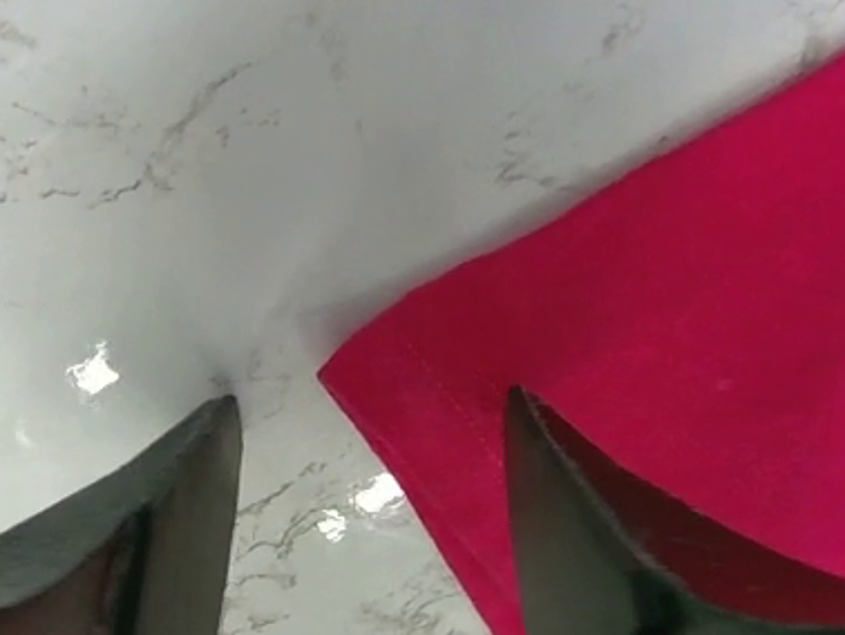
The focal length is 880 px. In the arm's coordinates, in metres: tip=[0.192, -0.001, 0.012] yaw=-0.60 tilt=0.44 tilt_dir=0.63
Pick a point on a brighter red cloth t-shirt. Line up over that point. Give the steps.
Brighter red cloth t-shirt: at (808, 318)
Where the gripper would land: (363, 404)
Gap right in the picture ≈ 0.081 m
Gap up in the picture ≈ 0.012 m
Picture right, in the arm's axes = (cos(yaw), sin(yaw)) = (cos(-0.60), sin(-0.60)) = (0.825, -0.565)
Picture up, in the arm's axes = (-sin(yaw), cos(yaw)) = (0.565, 0.825)
Move = gap right × picture right + gap up × picture up = 0.081 × (0.825, -0.565) + 0.012 × (0.565, 0.825) = (0.074, -0.036) m
Goal = tip + move = (0.192, -0.001) + (0.074, -0.036) = (0.266, -0.037) m
Distance to move = √(0.074² + (-0.036)²) = 0.082 m
Already lined up (within 0.02 m)? 0.082 ≥ 0.02, so no
